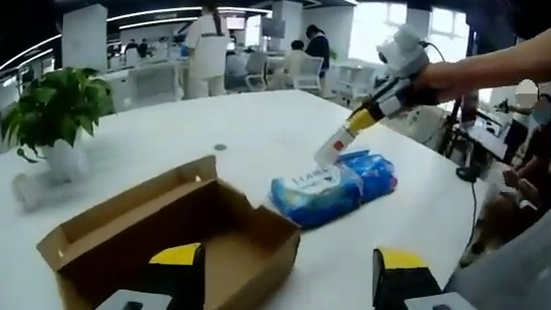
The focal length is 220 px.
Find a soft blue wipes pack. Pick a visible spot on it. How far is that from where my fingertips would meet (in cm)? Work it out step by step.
Where the fingertips would meet: at (279, 242), depth ≈ 12.4 cm
Soft blue wipes pack: at (316, 197), depth ≈ 34.4 cm
Ahead = object depth − fingertip depth = 34.4 − 12.4 = 22.0 cm
Right of the fingertips ≈ 5.6 cm
Down from the fingertips ≈ 1.2 cm
Distance = √(ahead² + right² + down²) = √(22.0² + 5.6² + 1.2²) = 22.7 cm
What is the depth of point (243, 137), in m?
0.650
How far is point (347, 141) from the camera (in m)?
0.356
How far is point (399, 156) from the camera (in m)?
0.626
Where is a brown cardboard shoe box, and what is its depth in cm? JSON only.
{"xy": [246, 268], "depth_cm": 27.5}
